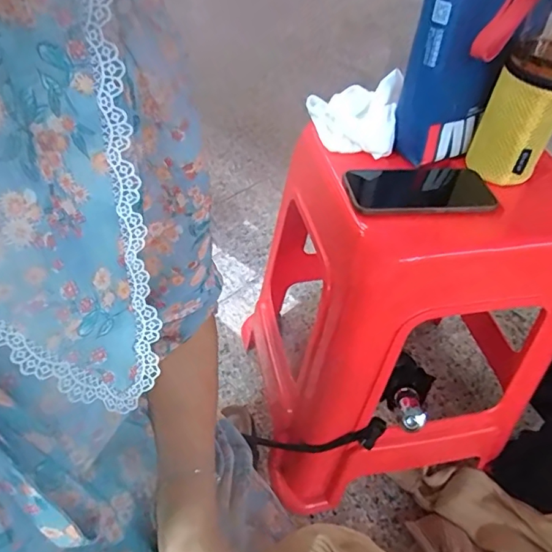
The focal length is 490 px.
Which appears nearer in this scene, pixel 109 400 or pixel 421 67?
pixel 109 400

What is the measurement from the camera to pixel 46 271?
213 millimetres

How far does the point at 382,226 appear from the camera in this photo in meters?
0.53

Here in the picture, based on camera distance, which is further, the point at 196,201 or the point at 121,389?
the point at 196,201

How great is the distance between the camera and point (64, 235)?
0.710ft

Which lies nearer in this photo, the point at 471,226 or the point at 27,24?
the point at 27,24

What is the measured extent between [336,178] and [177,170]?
1.097ft

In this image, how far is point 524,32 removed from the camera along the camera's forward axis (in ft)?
1.67

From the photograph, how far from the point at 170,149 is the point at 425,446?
2.009ft

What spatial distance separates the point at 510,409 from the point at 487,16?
1.666 feet

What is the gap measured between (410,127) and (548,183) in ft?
0.59

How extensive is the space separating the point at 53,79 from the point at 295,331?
86.5 cm

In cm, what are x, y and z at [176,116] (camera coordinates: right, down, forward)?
(-5.1, -8.1, 25.4)

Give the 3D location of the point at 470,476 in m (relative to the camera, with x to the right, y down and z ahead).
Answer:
(0.315, 0.326, 0.784)

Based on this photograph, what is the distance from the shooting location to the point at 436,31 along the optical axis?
1.626ft

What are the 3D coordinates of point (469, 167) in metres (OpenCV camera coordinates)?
(0.233, -0.129, 0.605)

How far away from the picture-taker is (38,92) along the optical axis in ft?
0.67

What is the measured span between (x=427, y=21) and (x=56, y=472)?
50.8 centimetres

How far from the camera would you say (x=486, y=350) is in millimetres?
875

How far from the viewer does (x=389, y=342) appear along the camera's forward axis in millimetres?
572

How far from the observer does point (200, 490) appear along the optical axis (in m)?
0.32

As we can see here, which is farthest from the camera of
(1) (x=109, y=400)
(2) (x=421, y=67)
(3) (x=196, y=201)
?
(2) (x=421, y=67)

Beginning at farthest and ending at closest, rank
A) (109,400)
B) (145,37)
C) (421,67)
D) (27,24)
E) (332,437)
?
(332,437), (421,67), (109,400), (145,37), (27,24)
